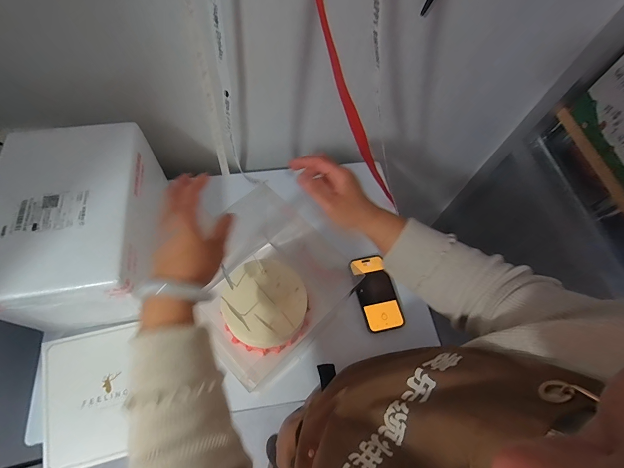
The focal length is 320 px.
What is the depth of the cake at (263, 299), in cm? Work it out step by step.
Opposite edges: (263, 257), (263, 353)
True size ≈ 17.7 cm
Size in pixels = 353 − 257 = 96 px
Distance from the camera = focal length × true size / size in pixels = 320 × 17.7 / 96 = 59.0 cm
